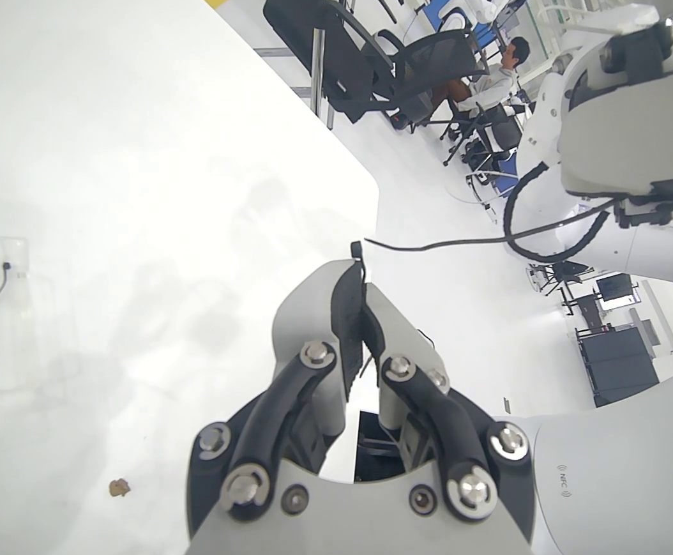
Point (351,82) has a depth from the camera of 105.8 centimeters.
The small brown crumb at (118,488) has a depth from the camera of 21.1 centimeters.
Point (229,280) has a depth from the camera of 32.8 centimeters.
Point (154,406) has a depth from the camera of 24.4 centimeters.
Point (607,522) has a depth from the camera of 29.3 centimeters.
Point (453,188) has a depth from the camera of 341.5 centimeters.
